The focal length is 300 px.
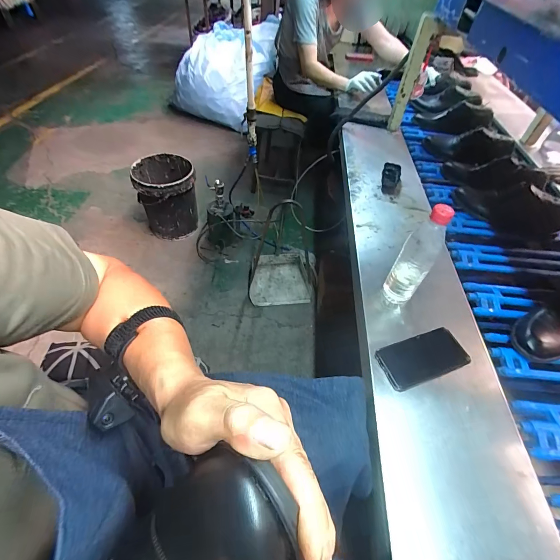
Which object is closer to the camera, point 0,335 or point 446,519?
point 0,335

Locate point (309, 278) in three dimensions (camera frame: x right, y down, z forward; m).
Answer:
(0.169, -0.011, 1.757)

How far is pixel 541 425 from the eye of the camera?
0.544 metres

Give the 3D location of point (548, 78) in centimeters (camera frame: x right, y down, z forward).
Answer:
(44.5, -33.4, 50.3)

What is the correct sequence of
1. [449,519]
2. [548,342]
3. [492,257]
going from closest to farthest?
[449,519], [548,342], [492,257]

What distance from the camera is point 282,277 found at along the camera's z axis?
1788 millimetres

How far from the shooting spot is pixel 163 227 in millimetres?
1881

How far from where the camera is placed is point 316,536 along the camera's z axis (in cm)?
14.4

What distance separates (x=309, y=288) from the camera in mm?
1724

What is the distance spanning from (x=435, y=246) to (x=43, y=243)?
554mm

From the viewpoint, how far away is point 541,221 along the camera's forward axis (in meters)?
0.881

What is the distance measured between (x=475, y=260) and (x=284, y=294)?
3.357 feet

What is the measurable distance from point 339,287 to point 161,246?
3.817ft

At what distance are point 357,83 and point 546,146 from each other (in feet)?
2.802

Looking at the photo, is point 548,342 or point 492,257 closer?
point 548,342

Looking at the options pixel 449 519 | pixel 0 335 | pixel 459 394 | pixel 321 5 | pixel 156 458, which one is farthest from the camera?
pixel 321 5

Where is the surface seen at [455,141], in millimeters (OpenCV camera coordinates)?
(693, -548, 1202)

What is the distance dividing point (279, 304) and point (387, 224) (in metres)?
0.919

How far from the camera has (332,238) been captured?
201.5 cm

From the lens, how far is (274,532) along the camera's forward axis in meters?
0.155

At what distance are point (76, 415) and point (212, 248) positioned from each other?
1.731 meters

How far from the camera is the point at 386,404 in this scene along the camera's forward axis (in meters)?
0.515

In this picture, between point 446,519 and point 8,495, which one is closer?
point 8,495
